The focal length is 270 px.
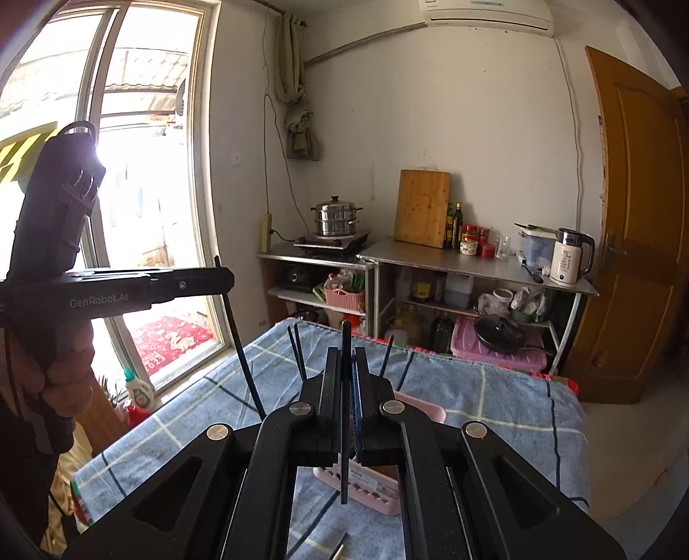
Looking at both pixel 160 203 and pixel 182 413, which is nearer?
pixel 182 413

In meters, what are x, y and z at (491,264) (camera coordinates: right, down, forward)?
(0.736, -0.124, 1.164)

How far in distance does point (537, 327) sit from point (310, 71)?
223.2 cm

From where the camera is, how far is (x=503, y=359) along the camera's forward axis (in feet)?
3.49

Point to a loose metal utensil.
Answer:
(340, 548)

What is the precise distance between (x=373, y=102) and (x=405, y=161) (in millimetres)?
456

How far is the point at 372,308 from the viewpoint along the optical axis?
4.485ft

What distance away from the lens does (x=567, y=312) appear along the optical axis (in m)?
1.01

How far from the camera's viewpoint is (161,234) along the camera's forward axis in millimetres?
3078

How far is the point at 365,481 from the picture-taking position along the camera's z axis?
0.809 ft

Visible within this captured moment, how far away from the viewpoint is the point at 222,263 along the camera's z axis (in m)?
1.35

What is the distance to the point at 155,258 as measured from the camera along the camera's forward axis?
10.247 ft

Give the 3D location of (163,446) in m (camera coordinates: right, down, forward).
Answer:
(-0.314, 0.275, 0.324)

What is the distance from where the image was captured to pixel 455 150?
126.8 centimetres

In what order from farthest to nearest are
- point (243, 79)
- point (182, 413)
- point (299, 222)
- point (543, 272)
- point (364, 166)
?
point (299, 222) > point (364, 166) > point (243, 79) > point (543, 272) > point (182, 413)

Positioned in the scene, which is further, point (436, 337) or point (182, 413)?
point (436, 337)

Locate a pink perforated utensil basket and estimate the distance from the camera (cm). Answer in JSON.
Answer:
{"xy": [378, 497], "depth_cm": 25.7}

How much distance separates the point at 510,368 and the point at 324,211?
1.27m

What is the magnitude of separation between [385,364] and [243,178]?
1.29m
